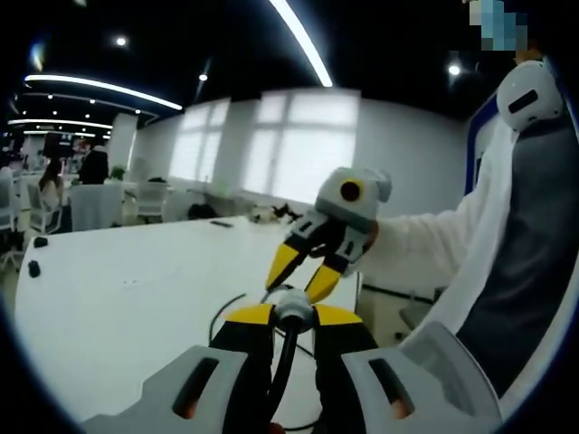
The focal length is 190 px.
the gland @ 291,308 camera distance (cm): 10
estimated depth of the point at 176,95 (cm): 306
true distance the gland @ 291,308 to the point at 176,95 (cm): 484
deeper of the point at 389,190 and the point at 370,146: point at 370,146
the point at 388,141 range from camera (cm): 210
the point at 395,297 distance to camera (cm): 228
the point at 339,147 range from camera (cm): 236
